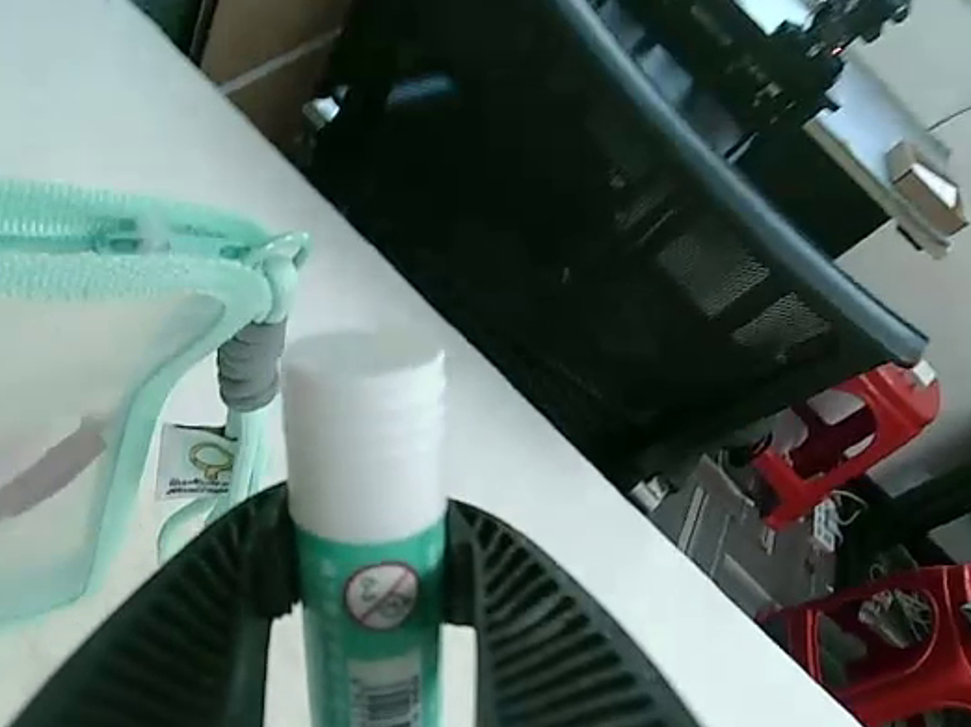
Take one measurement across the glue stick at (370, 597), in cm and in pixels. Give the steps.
True span: about 2.0 cm
Opposite edges: (304, 599), (439, 596)
Span in pixels = sqrt((439 - 304)^2 + (599 - 596)^2) = 135 px
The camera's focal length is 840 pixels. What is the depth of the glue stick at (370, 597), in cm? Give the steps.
Distance = focal length * true span / span in pixels = 840 * 2.0 / 135 = 12.4 cm
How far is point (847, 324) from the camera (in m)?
0.50
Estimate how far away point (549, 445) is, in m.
0.57
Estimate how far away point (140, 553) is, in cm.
37.8
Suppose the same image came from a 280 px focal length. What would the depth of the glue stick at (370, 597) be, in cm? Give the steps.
Distance = focal length * true span / span in pixels = 280 * 2.0 / 135 = 4.1 cm
